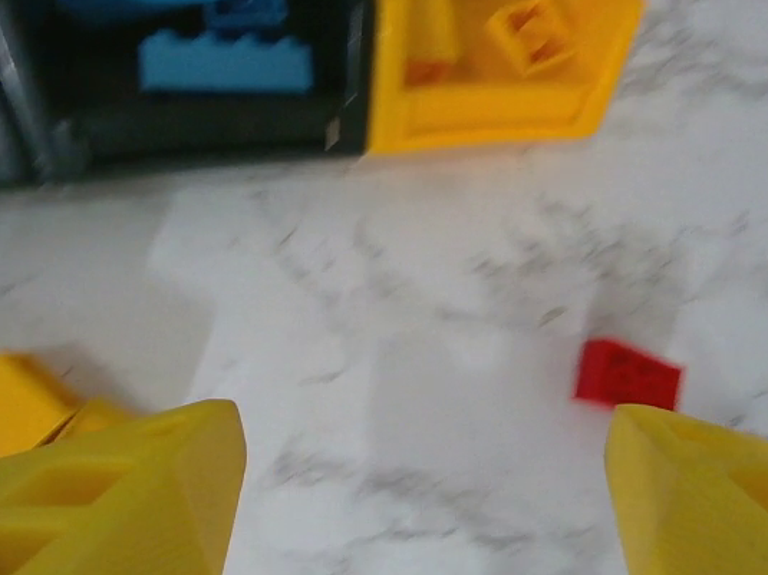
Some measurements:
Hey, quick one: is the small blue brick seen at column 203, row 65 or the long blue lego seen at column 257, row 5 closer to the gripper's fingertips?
The small blue brick
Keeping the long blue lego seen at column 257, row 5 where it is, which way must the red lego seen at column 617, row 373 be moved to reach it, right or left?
Left
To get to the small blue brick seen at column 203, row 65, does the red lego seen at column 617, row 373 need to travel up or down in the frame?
Up
